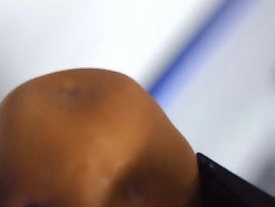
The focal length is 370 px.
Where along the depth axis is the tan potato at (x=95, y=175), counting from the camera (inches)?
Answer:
3.6
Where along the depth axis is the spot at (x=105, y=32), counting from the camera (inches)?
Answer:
10.4
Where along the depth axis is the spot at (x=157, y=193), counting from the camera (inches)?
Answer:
4.0
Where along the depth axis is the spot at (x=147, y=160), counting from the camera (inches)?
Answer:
4.0
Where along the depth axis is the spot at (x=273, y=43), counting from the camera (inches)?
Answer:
13.9
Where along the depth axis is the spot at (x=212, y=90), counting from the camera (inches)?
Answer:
12.7
